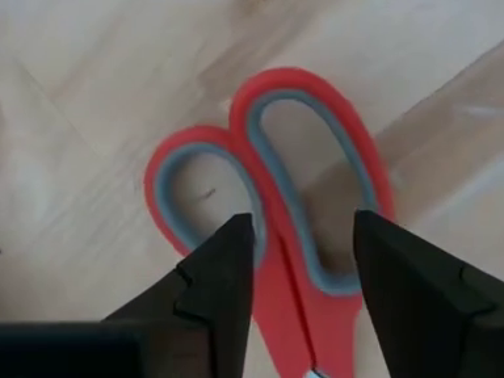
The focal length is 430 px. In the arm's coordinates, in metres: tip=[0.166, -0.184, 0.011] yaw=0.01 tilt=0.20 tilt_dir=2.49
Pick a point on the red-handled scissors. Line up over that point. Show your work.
Red-handled scissors: pixel (278, 193)
Spot straight below the gripper: (305, 196)
Error right in the picture ≈ -0.008 m
Error up in the picture ≈ 0.001 m
Picture right, in the arm's axes = (cos(yaw), sin(yaw)) = (cos(0.01), sin(0.01)) = (1.000, 0.010)
Picture up, in the arm's axes = (-sin(yaw), cos(yaw)) = (-0.010, 1.000)
Move = error right × picture right + error up × picture up = -0.008 × (1.000, 0.010) + 0.001 × (-0.010, 1.000) = (-0.008, 0.001) m
New position = tip + move = (0.166, -0.184) + (-0.008, 0.001) = (0.158, -0.183) m
Length of the move = √((-0.008)² + 0.001²) = 0.008 m
Already lined up (within 0.02 m)? 0.008 < 0.02, so yes
